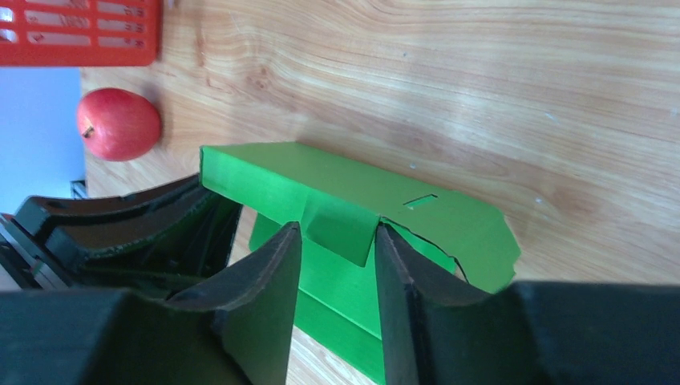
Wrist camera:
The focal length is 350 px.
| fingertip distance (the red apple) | 11.7 in. |
